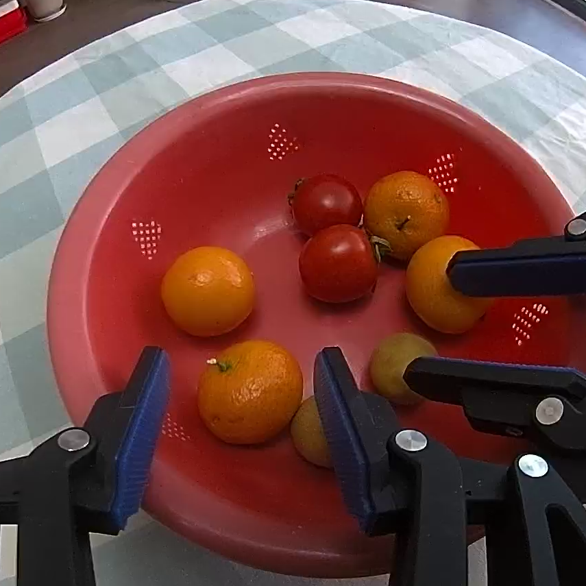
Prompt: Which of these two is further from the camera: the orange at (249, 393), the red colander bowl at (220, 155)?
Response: The red colander bowl.

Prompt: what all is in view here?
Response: A red colander holding orange citrus fruits, two red tomatoes and two brownish-green round fruits, with black and blue gripper jaws over it on a checked tablecloth.

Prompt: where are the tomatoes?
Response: in the red colander, next to the oranges

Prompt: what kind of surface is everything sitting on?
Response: a table with a checked cloth

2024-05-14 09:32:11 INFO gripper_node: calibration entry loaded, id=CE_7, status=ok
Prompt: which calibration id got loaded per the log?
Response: CE_7

